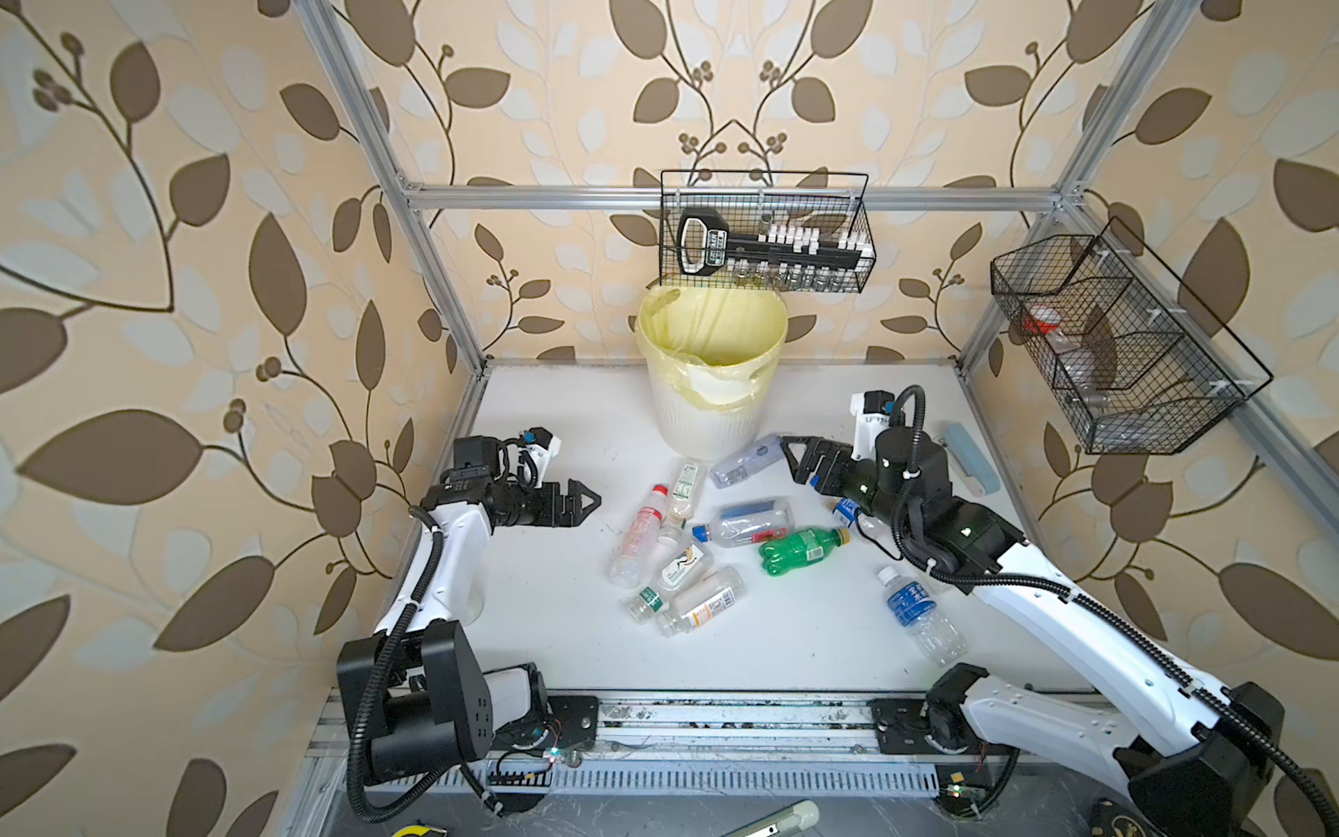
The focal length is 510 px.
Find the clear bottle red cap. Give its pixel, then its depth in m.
(636, 545), 0.876 m
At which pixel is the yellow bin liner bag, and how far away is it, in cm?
(726, 345), 105.9 cm
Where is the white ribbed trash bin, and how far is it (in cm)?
(712, 386), 83.7 cm
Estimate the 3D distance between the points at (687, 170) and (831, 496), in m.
0.623
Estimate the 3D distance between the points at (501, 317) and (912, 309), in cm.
92.0
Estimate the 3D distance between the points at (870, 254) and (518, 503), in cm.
67.1
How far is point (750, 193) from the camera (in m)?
0.913
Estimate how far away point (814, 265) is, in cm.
86.5
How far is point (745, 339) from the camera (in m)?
1.040
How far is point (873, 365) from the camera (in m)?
1.233
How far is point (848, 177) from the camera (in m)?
0.918
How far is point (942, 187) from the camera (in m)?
0.924
